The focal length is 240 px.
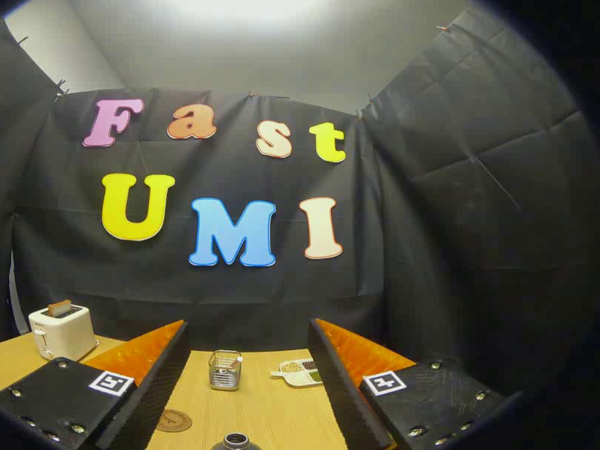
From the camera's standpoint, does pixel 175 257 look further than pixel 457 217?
Yes

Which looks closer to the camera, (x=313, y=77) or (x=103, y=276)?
(x=103, y=276)

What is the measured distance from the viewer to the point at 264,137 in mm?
1053

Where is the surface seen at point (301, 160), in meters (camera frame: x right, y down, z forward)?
(0.014, -0.333, 1.072)

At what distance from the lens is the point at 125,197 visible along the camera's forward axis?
2.633 feet

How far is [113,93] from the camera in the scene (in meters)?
0.88

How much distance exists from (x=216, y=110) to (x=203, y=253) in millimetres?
799

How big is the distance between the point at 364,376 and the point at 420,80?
3.853 ft

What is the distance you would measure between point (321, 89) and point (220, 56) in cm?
103.9

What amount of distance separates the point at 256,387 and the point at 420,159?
1011mm

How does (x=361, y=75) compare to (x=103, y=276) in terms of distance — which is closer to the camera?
(x=103, y=276)

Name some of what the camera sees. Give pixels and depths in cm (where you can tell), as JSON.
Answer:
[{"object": "clear square glass holder", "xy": [224, 371]}, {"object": "round brown coaster", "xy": [175, 419]}, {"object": "white divided dish", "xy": [299, 371], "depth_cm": 56.6}, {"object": "wooden table", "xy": [278, 413]}, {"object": "white toaster", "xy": [61, 331], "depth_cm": 32.4}]

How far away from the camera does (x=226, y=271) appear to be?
2.810 ft

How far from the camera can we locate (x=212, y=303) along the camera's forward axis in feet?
2.65

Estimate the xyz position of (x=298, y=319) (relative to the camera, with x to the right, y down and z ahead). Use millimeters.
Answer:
(7, 414, 870)

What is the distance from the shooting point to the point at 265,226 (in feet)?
3.10

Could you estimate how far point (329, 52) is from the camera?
5.546 ft

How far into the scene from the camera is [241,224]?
3.018 feet
